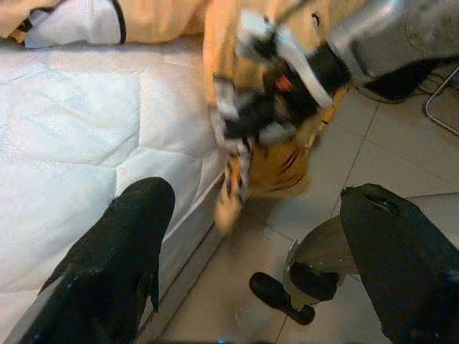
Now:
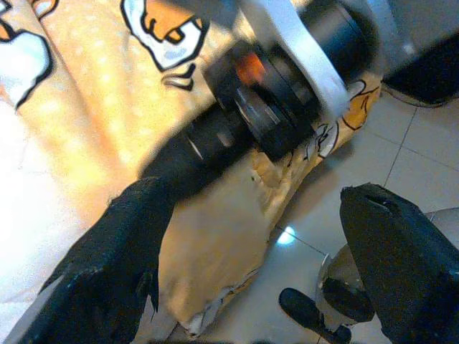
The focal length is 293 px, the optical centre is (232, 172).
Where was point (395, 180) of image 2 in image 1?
[358, 171]
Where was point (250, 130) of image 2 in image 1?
moved
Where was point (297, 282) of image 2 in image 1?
[266, 266]
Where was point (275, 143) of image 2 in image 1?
moved
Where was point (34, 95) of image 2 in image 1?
moved
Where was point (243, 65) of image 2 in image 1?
moved
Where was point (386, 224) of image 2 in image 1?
on the gripper
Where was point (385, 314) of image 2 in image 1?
on the gripper
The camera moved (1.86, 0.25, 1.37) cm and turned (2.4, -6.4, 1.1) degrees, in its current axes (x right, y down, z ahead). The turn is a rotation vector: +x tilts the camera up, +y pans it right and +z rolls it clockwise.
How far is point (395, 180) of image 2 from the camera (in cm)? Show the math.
Same point in image 1: (358, 171)
Lens distortion: small
With the camera's turn undone = (358, 171) rotated by (-2.4, 6.4, -1.1) degrees = (399, 181)
Disparity in x = 399 - 395 = 4 px, too small to triangulate
Depth by eye ≈ 97.0 cm
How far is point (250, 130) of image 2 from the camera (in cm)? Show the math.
Same point in image 1: it moved, so can't triangulate
Depth by eye ≈ 12.3 cm
